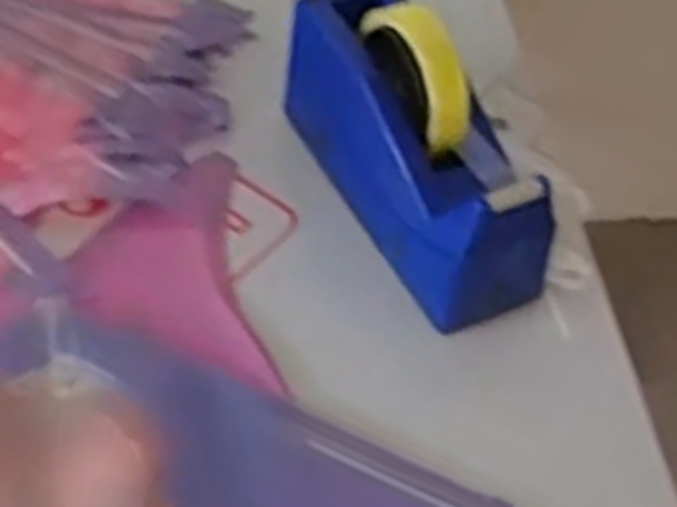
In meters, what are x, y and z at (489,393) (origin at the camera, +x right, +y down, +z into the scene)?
(0.082, 0.076, 0.670)

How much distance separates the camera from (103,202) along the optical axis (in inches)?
28.83

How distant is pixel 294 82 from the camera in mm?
763

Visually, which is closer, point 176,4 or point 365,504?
point 365,504

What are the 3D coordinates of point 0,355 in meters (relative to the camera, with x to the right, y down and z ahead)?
(-0.177, 0.054, 0.651)

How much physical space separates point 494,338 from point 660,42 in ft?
2.367

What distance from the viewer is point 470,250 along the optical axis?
64.5cm

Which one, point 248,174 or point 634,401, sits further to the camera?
point 248,174

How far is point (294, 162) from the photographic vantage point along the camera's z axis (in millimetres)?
775

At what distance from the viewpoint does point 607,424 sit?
0.657 meters

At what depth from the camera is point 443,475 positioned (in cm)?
64.5

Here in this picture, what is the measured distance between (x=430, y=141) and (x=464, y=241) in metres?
0.070

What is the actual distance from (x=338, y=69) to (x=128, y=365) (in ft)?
0.690

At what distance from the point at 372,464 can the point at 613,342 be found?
160mm

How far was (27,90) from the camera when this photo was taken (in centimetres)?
75.5

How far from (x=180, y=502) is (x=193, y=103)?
0.277m

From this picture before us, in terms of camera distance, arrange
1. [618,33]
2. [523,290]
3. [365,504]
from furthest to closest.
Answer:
[618,33], [523,290], [365,504]

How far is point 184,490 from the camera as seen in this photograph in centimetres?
59.7

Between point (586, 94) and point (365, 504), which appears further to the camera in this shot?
point (586, 94)

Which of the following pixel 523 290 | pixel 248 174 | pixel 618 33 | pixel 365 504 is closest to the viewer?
pixel 365 504

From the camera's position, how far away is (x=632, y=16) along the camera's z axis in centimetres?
130.5

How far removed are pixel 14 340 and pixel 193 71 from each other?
233 mm

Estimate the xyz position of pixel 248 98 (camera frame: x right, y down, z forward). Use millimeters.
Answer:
(-58, -101, 805)
